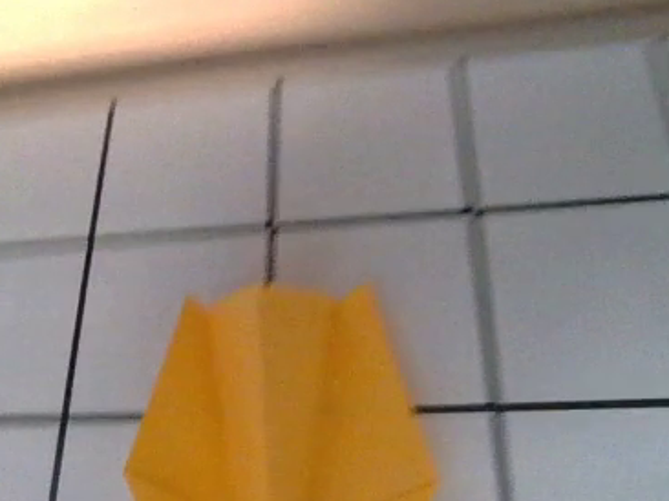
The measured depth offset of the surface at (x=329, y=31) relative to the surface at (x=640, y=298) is 9.8 cm.
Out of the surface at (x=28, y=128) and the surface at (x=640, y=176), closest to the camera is the surface at (x=640, y=176).
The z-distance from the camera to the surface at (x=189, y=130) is 41.3 cm.
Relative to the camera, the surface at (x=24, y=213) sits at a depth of 39.6 cm.
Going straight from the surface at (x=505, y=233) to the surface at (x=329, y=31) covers 16.2 cm.
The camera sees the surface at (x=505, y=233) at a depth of 35.8 cm.
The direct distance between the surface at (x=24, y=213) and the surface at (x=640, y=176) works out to 32.1 cm.
